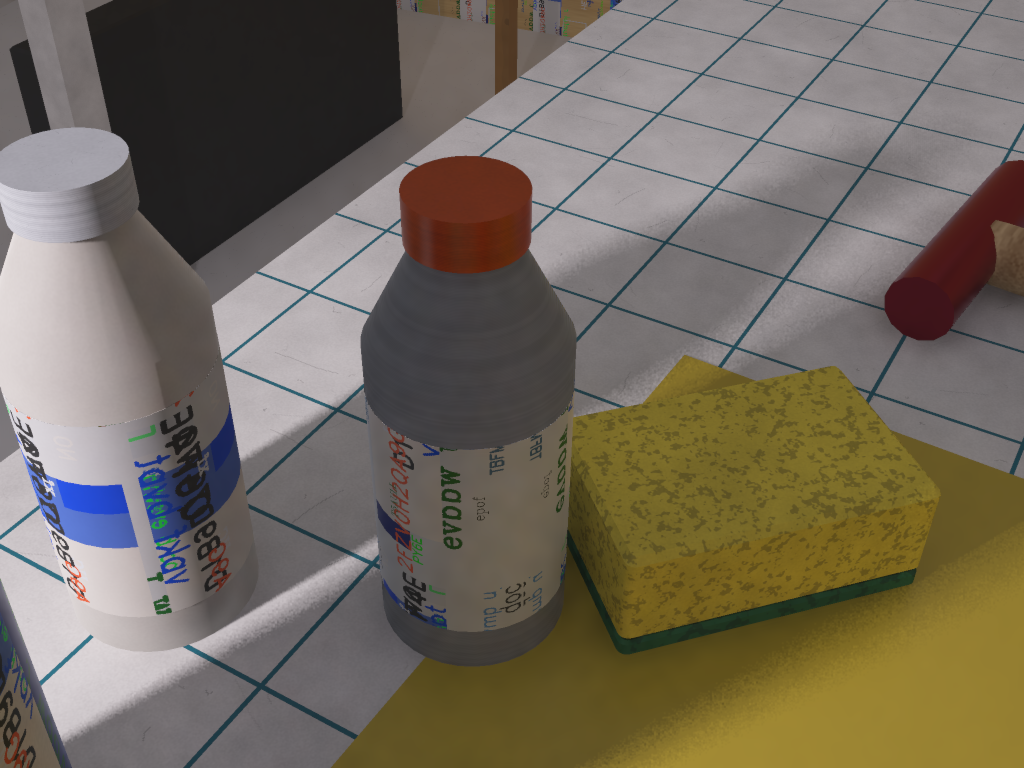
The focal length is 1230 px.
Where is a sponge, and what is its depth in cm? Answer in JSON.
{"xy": [741, 507], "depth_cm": 33.6}
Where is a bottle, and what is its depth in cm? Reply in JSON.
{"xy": [119, 399], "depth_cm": 29.0}
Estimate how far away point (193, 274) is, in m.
0.31
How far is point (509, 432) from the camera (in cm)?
29.0
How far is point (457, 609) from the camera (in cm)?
32.7
